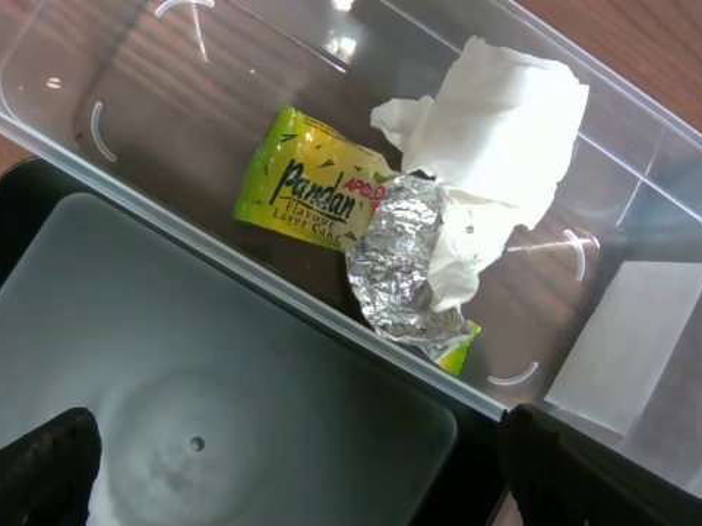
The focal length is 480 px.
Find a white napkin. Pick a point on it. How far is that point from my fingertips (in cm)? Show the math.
Where the fingertips would meet: at (297, 431), depth ≈ 9.5 cm
White napkin: at (489, 138), depth ≈ 20.0 cm
Ahead = object depth - fingertip depth = 20.0 - 9.5 = 10.5 cm
Right of the fingertips ≈ 8.0 cm
Down from the fingertips ≈ -8.7 cm
Distance = √(ahead² + right² + down²) = √(10.5² + 8.0² + (-8.7)²) = 15.8 cm
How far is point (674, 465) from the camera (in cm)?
18.6
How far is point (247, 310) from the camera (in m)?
0.247
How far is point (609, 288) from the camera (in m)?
0.265
